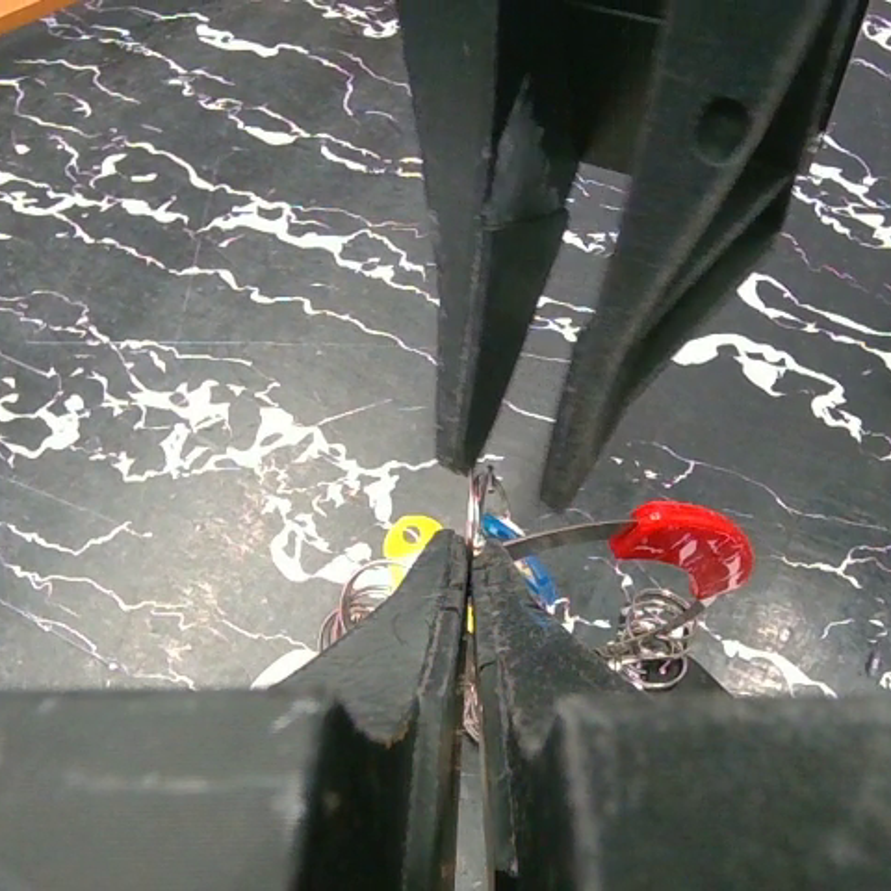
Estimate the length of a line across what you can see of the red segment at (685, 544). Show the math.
True size ≈ 2.8 cm
Endpoints: (632, 517), (749, 577)
Size in the image = √((749 - 632)² + (577 - 517)²) = 131 px
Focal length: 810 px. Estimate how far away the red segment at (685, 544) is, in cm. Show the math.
Distance from the camera = focal length × true size / size in the image = 810 × 2.8 / 131 = 17.3 cm
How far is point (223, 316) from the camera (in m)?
0.34
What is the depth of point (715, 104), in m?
0.11
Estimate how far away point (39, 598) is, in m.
0.28
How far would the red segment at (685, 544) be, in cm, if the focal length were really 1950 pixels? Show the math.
Distance from the camera = focal length × true size / size in the image = 1950 × 2.8 / 131 = 41.7 cm
